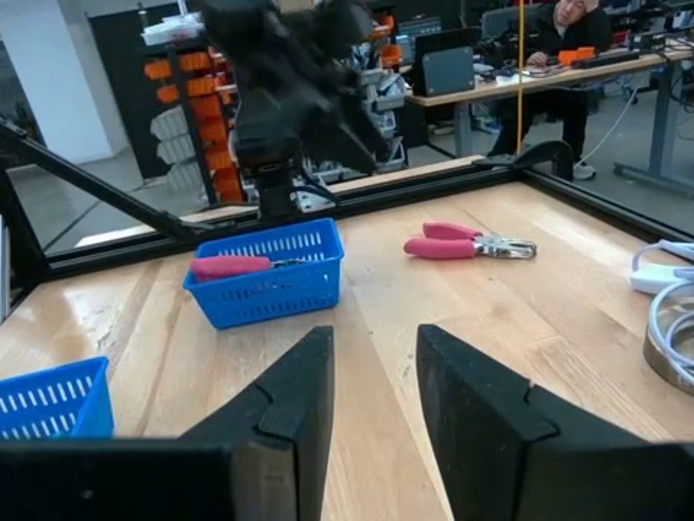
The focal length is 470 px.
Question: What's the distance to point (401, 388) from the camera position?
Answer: 34.3 centimetres

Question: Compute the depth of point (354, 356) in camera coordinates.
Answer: 38.6 centimetres

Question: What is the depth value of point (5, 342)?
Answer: 50.3 centimetres

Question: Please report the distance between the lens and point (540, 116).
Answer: 263.8 centimetres

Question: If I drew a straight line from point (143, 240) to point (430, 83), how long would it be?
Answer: 181.6 centimetres

